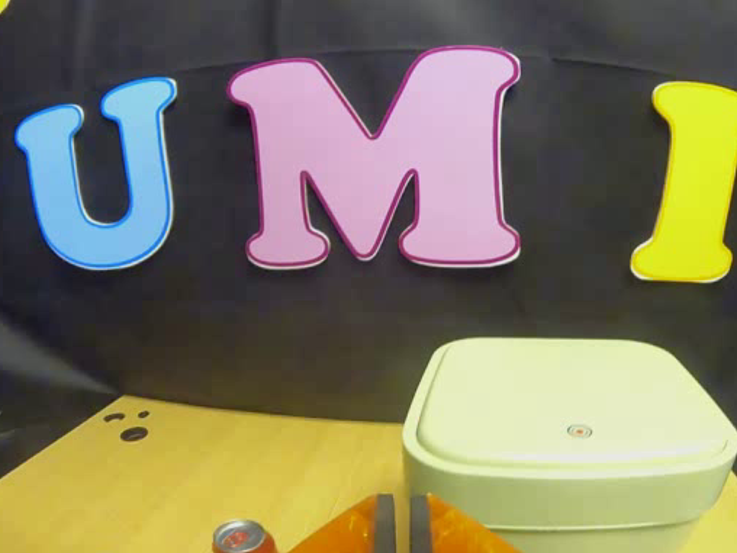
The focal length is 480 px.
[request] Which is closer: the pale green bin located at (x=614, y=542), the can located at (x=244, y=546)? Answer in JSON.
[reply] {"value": "pale green bin"}
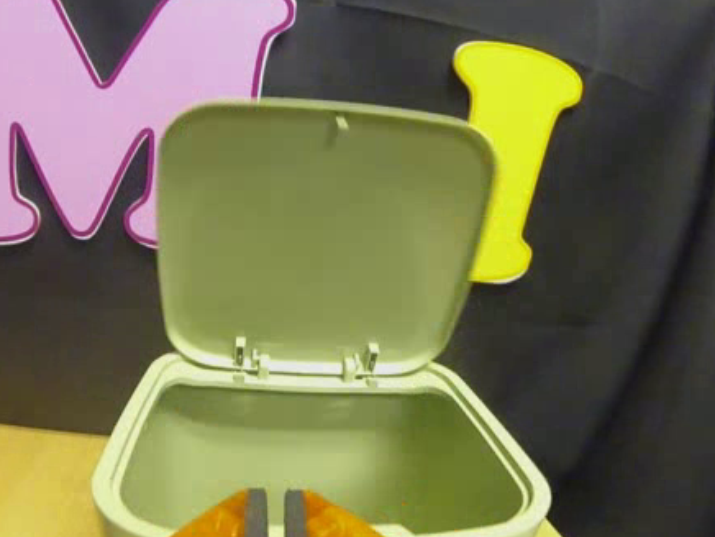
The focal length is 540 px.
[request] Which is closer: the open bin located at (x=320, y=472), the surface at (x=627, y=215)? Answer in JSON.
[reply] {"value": "open bin located at (x=320, y=472)"}
